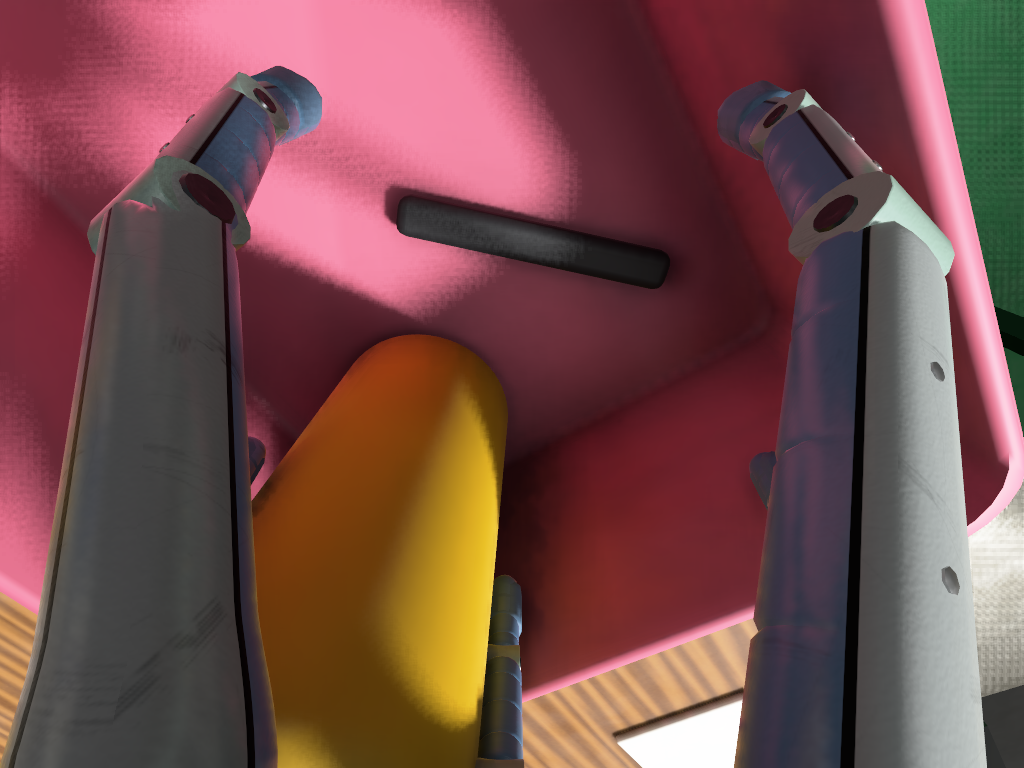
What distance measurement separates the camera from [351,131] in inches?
9.48

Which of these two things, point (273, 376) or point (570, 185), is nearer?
point (570, 185)

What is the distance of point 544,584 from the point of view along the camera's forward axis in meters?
0.228

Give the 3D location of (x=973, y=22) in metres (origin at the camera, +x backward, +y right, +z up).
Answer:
(-0.836, 0.765, 0.599)

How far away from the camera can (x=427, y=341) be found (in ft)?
0.895

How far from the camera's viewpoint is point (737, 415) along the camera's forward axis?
24.3cm

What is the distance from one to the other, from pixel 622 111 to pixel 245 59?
0.568 ft

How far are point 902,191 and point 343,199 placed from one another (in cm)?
24.5

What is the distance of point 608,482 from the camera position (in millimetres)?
258

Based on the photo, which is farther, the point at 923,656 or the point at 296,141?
the point at 296,141

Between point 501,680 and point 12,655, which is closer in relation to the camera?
point 501,680

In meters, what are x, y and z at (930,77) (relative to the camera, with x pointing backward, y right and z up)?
(-0.098, 0.081, 0.060)

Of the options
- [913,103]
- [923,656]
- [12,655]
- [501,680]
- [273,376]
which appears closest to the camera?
[923,656]

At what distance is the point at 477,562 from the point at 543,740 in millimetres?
429

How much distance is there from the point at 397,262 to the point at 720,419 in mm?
184

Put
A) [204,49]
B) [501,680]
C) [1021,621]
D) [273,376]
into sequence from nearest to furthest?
[501,680]
[204,49]
[273,376]
[1021,621]

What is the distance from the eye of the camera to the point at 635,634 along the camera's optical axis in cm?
18.4

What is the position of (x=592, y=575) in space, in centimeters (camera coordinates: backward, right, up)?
(-21.7, 3.5, -8.2)

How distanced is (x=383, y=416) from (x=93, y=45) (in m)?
0.215

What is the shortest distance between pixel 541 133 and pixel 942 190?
0.564 feet

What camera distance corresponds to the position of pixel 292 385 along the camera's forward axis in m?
0.305

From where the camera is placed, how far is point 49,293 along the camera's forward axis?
0.755ft

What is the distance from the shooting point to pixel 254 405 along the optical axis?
306mm
